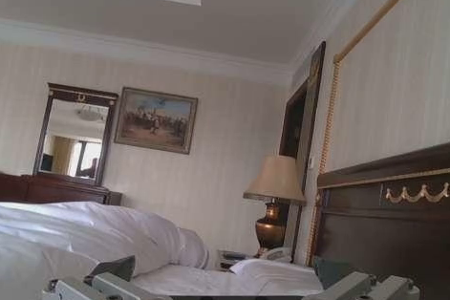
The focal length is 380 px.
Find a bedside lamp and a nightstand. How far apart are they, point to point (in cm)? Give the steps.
Bedside lamp: pixel (275, 186), depth ≈ 249.8 cm
Nightstand: pixel (226, 258), depth ≈ 238.3 cm
Offset in the image plane ≈ 56.0 cm
Depth offset = 249.8 - 238.3 = 11.5 cm
Distance = √(offset in the image plane² + depth offset²) = √(56.0² + 11.5²) = 57.2 cm
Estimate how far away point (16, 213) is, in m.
1.160
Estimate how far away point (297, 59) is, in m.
3.684
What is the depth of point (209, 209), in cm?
389.8
